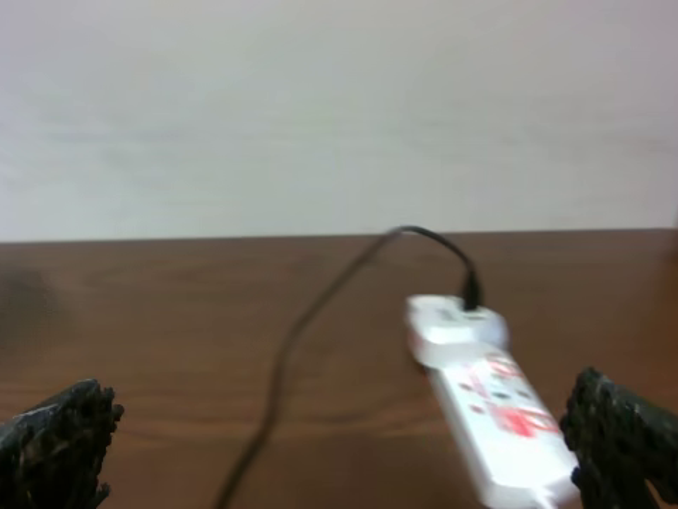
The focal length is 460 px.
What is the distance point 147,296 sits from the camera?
491 millimetres

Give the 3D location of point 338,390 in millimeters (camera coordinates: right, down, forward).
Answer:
(-1, 110, 370)

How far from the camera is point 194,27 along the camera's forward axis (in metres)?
0.52

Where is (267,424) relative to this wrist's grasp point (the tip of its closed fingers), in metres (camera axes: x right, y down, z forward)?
(-0.050, 0.091, 0.241)

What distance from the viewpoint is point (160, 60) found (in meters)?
0.53

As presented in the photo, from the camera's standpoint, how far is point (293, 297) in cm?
49.5

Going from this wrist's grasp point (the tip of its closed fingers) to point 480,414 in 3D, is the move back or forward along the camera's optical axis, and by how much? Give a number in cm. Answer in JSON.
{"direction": "forward", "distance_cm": 22.1}

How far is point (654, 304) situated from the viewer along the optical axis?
495mm

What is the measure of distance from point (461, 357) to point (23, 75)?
1.859 feet

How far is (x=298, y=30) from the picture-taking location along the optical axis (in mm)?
527

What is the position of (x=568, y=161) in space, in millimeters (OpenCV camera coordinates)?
(314, -127, 632)

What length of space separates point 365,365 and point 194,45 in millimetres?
406

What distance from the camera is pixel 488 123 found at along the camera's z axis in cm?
59.7

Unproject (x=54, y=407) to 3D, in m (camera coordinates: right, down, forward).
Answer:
(-0.051, 0.027, 0.080)

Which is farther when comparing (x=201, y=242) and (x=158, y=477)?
(x=201, y=242)

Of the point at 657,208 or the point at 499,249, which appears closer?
the point at 499,249

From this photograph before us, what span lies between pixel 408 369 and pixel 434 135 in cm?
33.0

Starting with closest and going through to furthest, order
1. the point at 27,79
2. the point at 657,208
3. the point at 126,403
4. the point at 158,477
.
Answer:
1. the point at 158,477
2. the point at 126,403
3. the point at 27,79
4. the point at 657,208

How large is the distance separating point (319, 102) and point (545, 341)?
1.212 ft

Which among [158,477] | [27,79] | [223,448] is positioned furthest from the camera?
[27,79]

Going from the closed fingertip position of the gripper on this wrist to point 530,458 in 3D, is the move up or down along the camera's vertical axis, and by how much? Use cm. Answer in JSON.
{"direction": "down", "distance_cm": 9.1}

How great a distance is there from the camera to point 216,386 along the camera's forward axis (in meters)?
0.37

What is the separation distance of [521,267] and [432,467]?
331 millimetres

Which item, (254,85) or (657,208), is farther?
(657,208)

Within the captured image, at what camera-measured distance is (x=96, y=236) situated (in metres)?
0.60

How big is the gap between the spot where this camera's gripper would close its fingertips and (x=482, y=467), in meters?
0.23

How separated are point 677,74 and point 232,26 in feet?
1.85
